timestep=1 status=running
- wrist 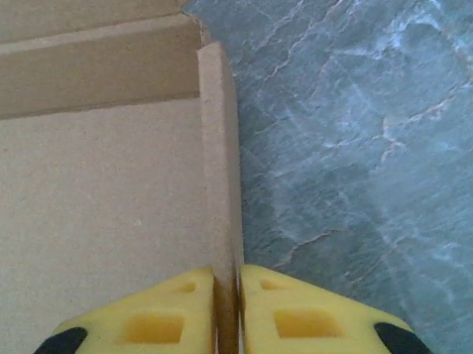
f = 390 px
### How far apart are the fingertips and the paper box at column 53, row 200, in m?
That's about 0.077 m.

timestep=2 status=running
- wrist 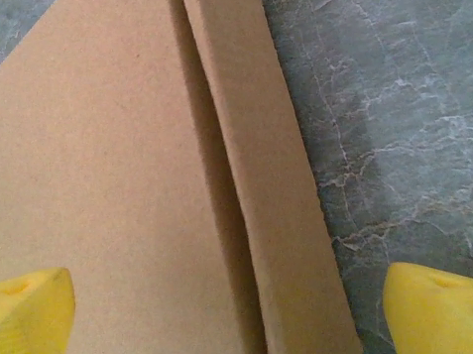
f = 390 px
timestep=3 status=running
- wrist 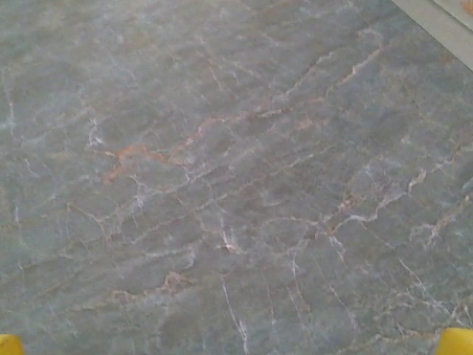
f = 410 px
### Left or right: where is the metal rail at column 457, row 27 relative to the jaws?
That's right.

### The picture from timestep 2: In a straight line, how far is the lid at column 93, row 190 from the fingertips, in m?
About 0.061 m.

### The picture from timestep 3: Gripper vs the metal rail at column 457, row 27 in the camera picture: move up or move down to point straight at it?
Nudge it up.

